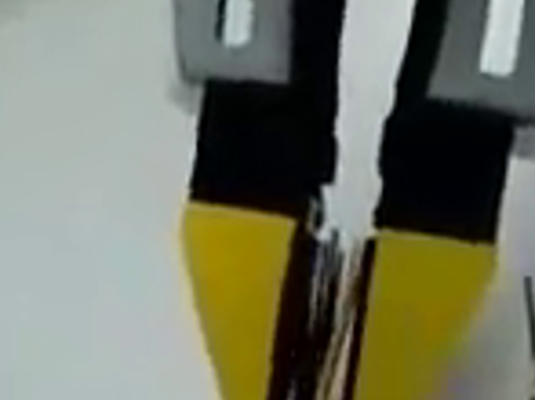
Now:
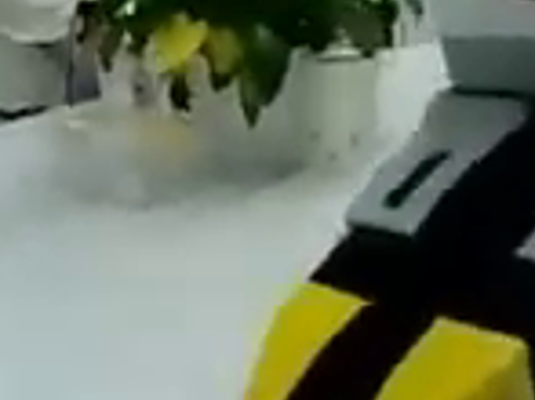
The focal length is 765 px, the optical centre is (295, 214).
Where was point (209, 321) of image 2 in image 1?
[76, 90]
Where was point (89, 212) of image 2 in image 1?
out of view
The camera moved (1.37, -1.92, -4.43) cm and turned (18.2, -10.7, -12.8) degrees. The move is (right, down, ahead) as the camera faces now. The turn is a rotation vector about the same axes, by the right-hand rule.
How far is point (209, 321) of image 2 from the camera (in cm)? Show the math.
Same point in image 1: (76, 90)
Lens distortion: too large to triangulate
Estimated depth ≈ 45.7 cm
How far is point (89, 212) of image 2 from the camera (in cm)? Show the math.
Same point in image 1: out of view, so can't triangulate
Estimated depth ≈ 70.8 cm
